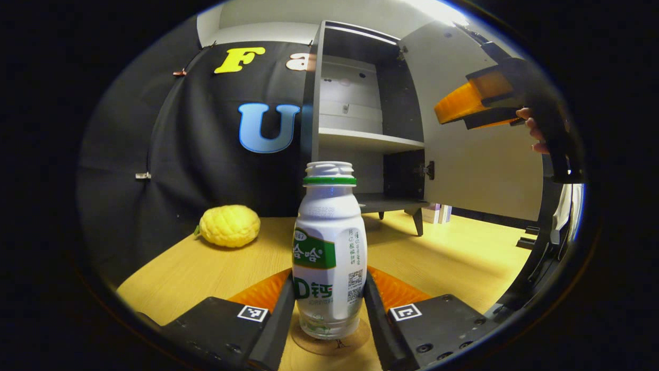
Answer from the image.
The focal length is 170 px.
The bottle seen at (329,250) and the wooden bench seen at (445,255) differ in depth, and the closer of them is the bottle.
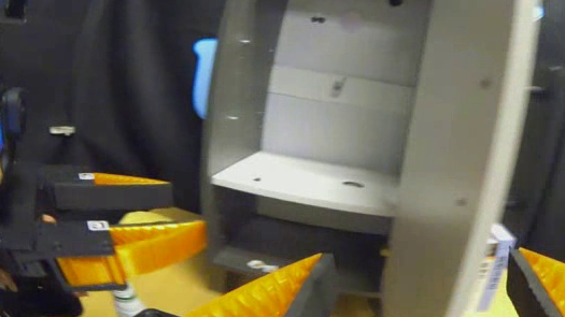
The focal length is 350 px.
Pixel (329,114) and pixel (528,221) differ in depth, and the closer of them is pixel (329,114).
